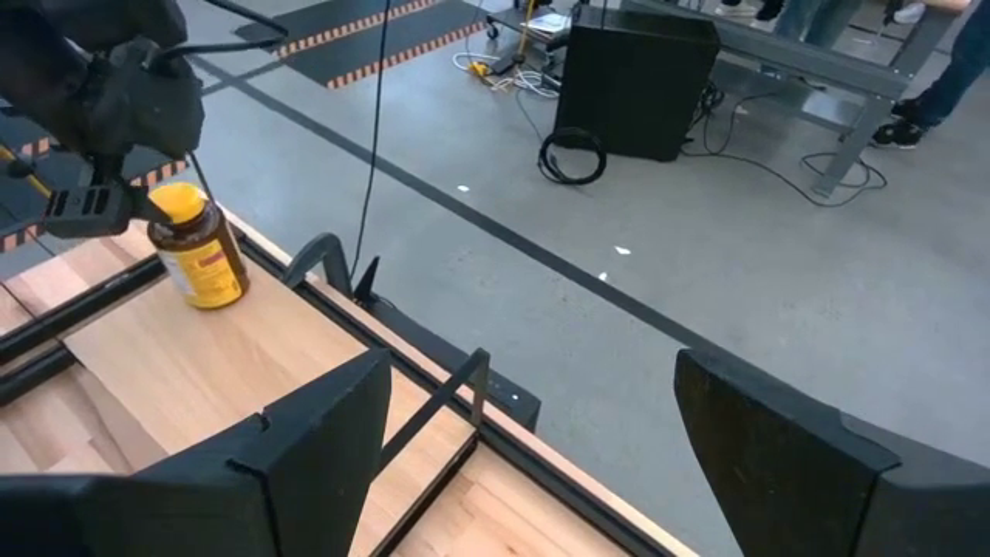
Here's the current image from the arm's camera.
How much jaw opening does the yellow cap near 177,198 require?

4.2 centimeters.

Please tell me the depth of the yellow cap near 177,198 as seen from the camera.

48.8 centimeters.

